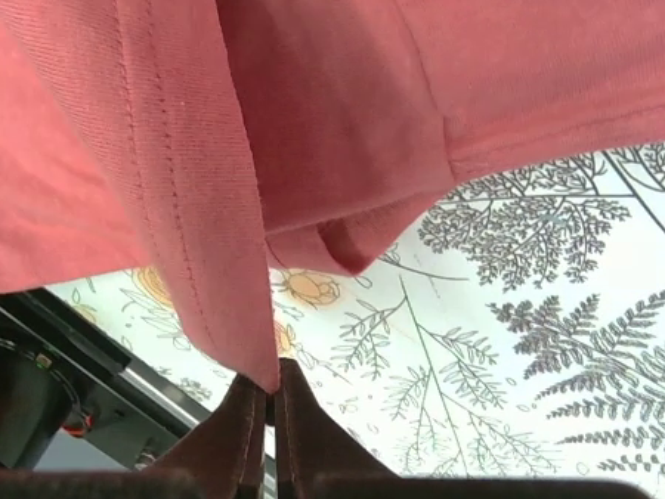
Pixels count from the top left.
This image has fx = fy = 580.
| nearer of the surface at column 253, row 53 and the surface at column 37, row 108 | The surface at column 253, row 53 |
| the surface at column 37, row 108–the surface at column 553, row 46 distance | 15.6 cm |
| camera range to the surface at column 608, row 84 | 14.4 cm |
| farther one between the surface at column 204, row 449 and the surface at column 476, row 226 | The surface at column 476, row 226 |
